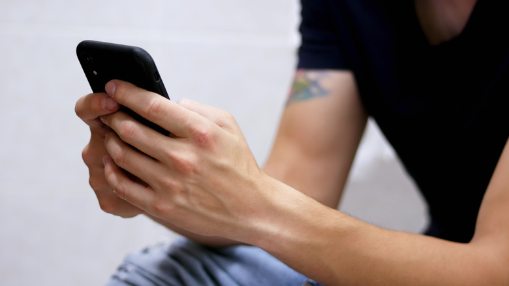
Prompt: What is the distance between the camera and the smartphone at (121,69)? In mm, please.
Response: 605mm

Prompt: What distance is pixel (164,110) from the camera at? In mm, please.
Response: 591mm

Prompt: Report the depth difference of pixel (446,117) with respect to pixel (230,218). In mm, please.
Response: 247mm

